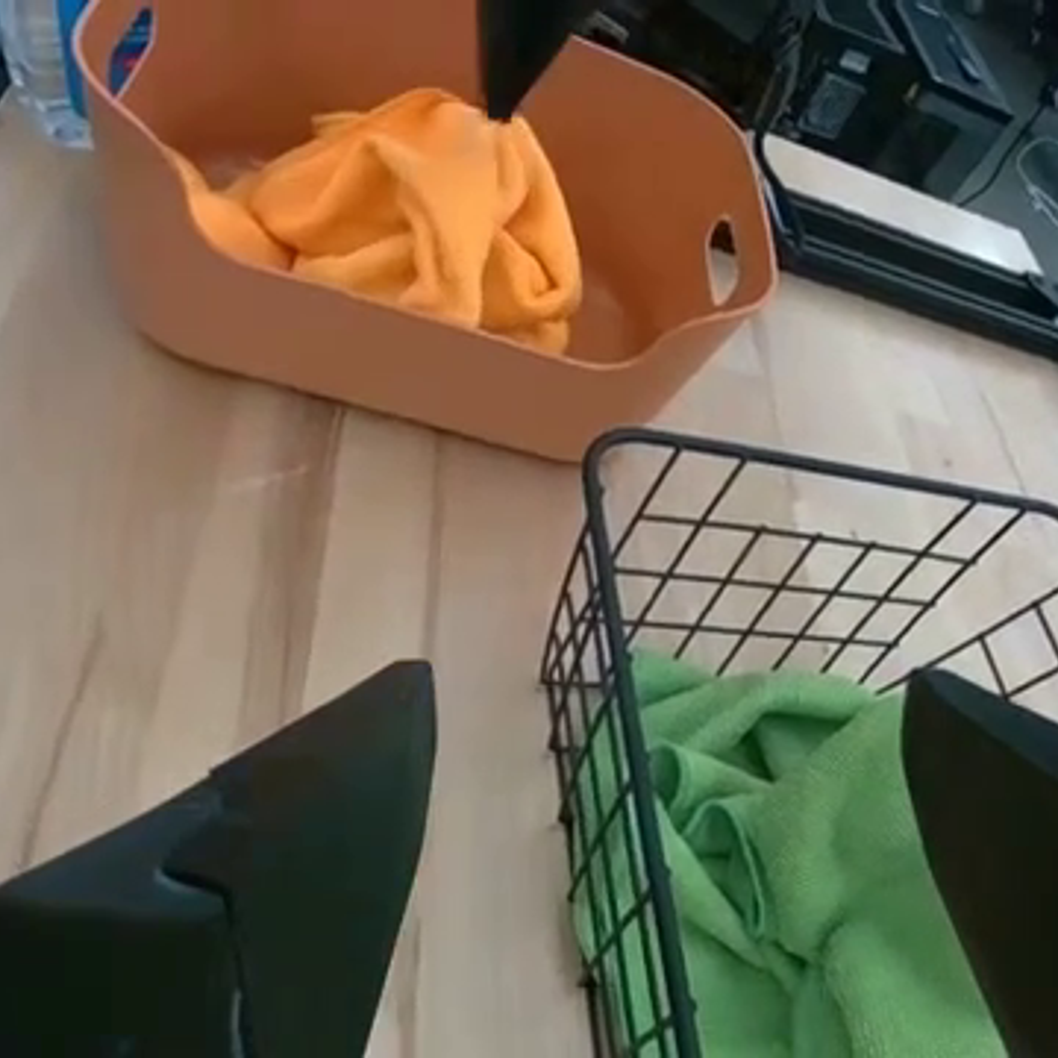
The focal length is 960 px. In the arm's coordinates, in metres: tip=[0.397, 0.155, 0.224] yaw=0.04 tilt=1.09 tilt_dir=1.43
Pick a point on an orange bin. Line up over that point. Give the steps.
Orange bin: at (409, 354)
Going straight down, the gripper lands: below the image
Error right in the image ≈ -0.030 m
Error up in the image ≈ 0.246 m
Image right, in the arm's axes = (cos(yaw), sin(yaw)) = (cos(0.04), sin(0.04)) = (0.999, 0.040)
Image up, in the arm's axes = (-sin(yaw), cos(yaw)) = (-0.040, 0.999)
Move = error right × image right + error up × image up = -0.030 × (0.999, 0.040) + 0.246 × (-0.040, 0.999) = (-0.040, 0.245) m
Target = tip + move = (0.397, 0.155) + (-0.040, 0.245) = (0.357, 0.400) m
Length of the move = √((-0.040)² + 0.245²) = 0.248 m
Lined up before the move (within 0.02 m)? 0.248 ≥ 0.02, so no
